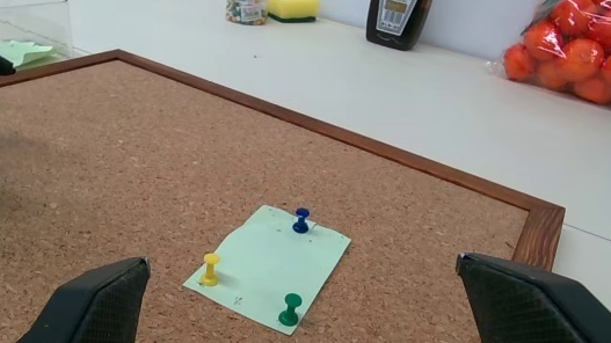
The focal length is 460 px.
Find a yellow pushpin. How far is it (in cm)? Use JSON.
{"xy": [211, 258], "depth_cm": 19.3}
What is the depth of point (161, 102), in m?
0.351
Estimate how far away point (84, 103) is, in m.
0.334
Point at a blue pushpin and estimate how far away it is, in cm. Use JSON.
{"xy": [302, 226], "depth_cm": 23.2}
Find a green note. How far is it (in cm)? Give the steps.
Pixel: (270, 263)
Edges: (224, 240), (320, 289)
Apparent size = √((320 - 224)² + (289 - 240)²) = 108 px
Actual size ≈ 5.2 cm
Distance from the camera = focal length × actual size / apparent size = 460 × 5.2 / 108 = 22.1 cm
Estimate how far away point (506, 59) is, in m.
0.544
